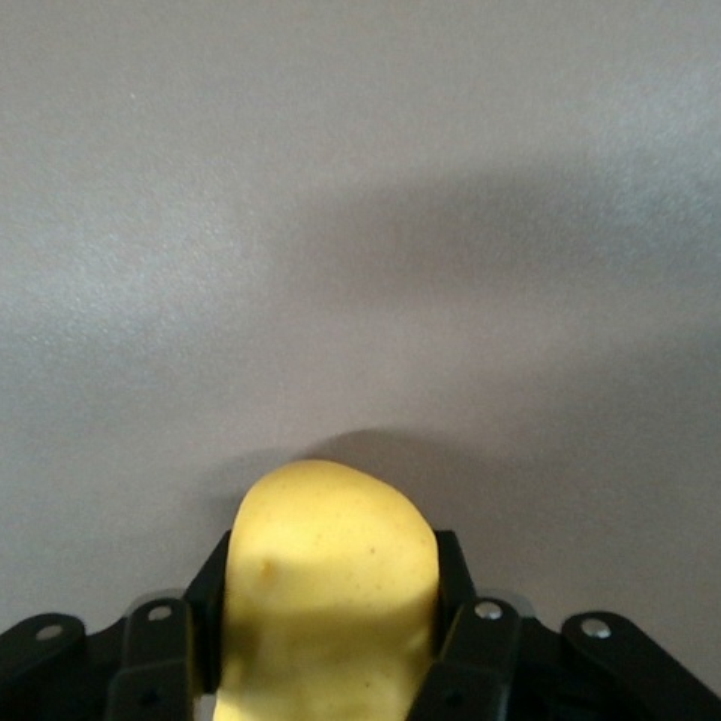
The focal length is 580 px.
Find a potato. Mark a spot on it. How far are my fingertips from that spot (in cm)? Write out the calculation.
Where the fingertips would meet: pixel (340, 587), depth ≈ 16.4 cm
Potato: pixel (334, 562), depth ≈ 12.1 cm
Ahead = object depth - fingertip depth = 12.1 - 16.4 = -4.3 cm
Right of the fingertips ≈ 0.1 cm
Down from the fingertips ≈ -2.2 cm
Distance = √(ahead² + right² + down²) = √((-4.3)² + 0.1² + (-2.2)²) = 4.8 cm
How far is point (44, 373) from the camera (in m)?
0.158
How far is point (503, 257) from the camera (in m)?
0.148
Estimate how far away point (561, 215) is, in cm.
14.5
